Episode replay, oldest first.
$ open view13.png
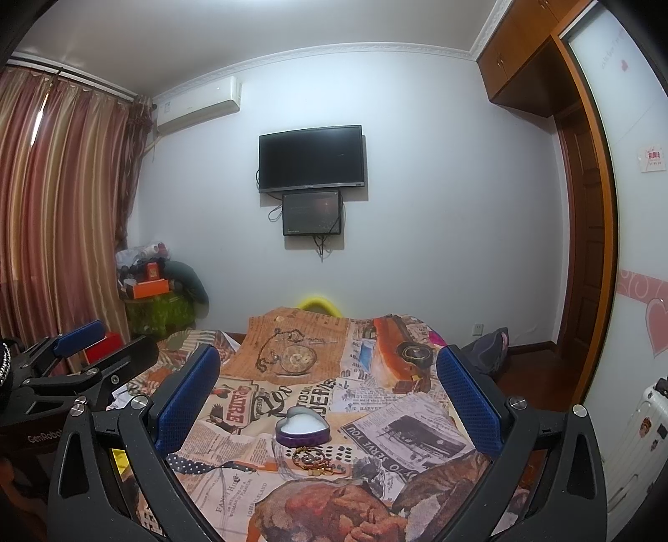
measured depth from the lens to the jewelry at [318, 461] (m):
0.36
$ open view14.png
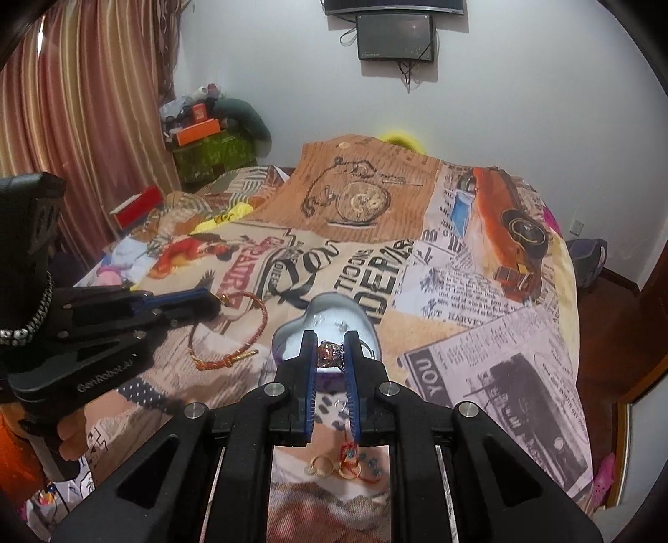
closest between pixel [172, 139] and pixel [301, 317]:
pixel [301, 317]
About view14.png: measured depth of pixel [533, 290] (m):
0.40
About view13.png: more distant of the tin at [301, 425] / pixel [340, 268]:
pixel [340, 268]
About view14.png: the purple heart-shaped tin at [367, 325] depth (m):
0.24
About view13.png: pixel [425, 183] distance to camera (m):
1.58
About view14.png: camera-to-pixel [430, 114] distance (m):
1.09
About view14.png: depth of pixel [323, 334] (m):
0.25
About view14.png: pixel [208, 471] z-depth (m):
0.05
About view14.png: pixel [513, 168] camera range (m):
1.04
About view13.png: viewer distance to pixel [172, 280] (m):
1.64
